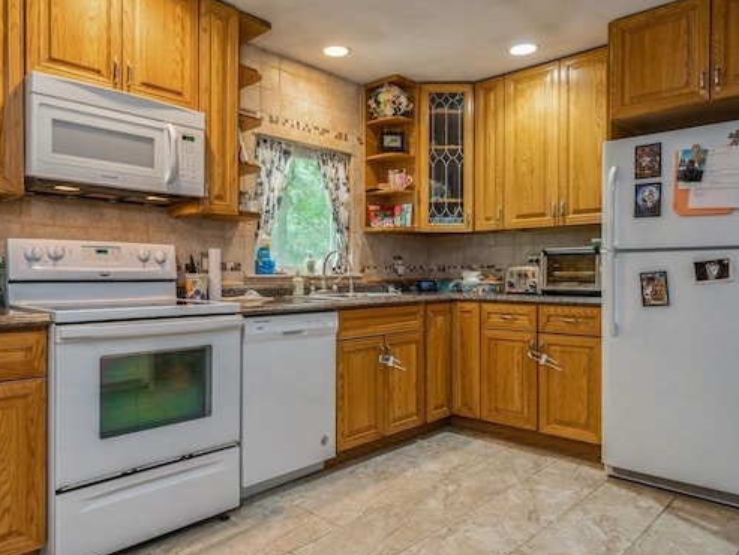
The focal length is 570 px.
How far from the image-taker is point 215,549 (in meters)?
2.04

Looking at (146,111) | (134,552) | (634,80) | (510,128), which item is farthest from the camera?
(510,128)

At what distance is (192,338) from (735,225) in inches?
91.3

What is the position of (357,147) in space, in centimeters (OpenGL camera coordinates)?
(-9, 91, -400)

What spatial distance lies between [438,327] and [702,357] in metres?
1.41

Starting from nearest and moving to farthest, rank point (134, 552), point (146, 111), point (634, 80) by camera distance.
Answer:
point (134, 552), point (146, 111), point (634, 80)

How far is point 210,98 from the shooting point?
2.73 metres

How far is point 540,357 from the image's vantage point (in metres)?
3.24

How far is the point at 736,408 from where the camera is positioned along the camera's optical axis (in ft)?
8.21

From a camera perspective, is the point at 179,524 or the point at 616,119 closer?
the point at 179,524

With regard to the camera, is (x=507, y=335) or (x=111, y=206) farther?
(x=507, y=335)

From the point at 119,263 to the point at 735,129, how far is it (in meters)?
2.77

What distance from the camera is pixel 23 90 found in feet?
6.97

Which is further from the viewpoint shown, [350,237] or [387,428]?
[350,237]

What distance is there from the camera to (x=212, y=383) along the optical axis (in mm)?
2257

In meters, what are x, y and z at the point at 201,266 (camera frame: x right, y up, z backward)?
(-0.90, 0.06, -2.99)

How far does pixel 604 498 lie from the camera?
2.62 metres

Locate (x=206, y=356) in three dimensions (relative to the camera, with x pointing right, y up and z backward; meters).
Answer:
(-0.66, -0.32, -2.25)

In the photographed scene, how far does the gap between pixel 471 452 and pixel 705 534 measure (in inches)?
48.2

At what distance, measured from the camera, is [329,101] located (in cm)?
381

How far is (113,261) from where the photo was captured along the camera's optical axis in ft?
8.28

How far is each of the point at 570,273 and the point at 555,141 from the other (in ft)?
2.81

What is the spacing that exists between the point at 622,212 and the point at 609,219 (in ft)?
0.23
